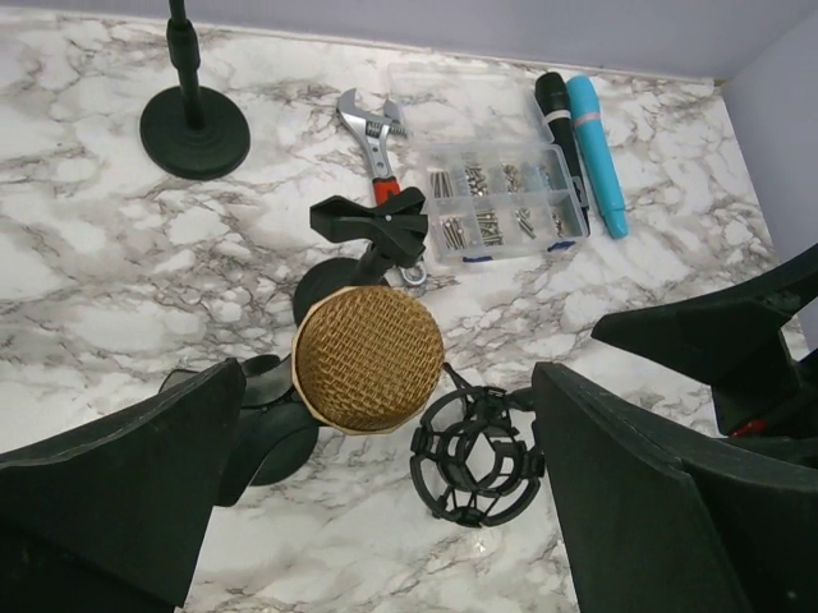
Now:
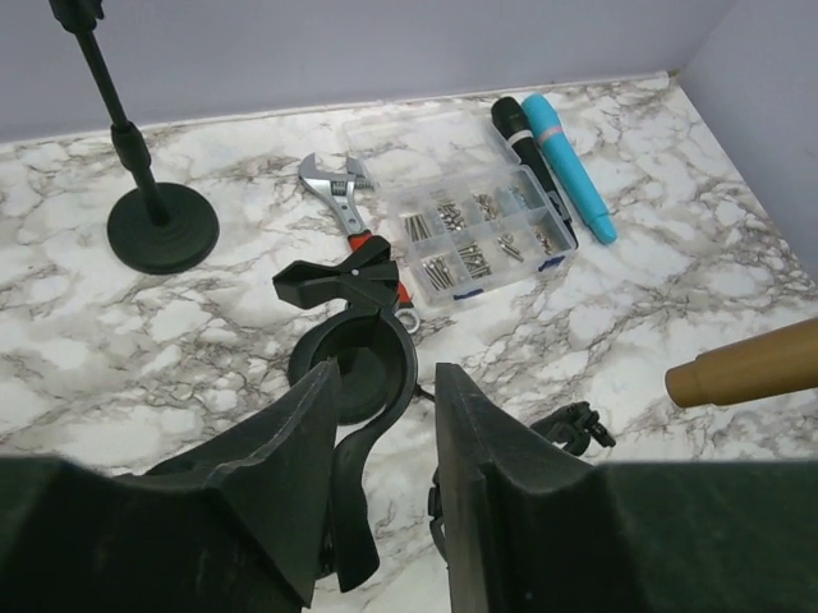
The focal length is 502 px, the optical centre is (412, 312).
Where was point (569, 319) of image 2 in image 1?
[565, 303]
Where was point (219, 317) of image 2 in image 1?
[236, 232]
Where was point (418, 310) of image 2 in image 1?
[427, 265]
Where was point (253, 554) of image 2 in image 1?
on the gripper
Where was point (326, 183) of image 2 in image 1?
[362, 121]
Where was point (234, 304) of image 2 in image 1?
[253, 222]
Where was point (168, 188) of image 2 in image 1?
[207, 93]
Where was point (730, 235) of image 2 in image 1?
[732, 254]
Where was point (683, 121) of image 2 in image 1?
[716, 134]
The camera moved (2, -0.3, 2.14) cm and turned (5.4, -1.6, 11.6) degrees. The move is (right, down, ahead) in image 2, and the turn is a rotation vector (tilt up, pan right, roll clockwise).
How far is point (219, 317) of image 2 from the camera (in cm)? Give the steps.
Match in image 1: (236, 232)
Lens distortion: small
Corrected for the turn = (236, 232) rotated by (-5.4, 1.6, -11.6) degrees = (245, 315)
Parallax in x = 245 - 219 = 26 px
Pixels from centre = 245 - 412 = -167 px
Depth = (focal length * move right - pixels from centre * move ahead) / parallax = (502 * 2 - (-167) * 2.14) / 26 = (1004 - (-357.38)) / 26 = 1361.38 / 26 = 52.4 cm
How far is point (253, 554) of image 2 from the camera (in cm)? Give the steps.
Match in image 1: it moves with the camera, so can't triangulate
Depth by eye ~ 6.9 cm
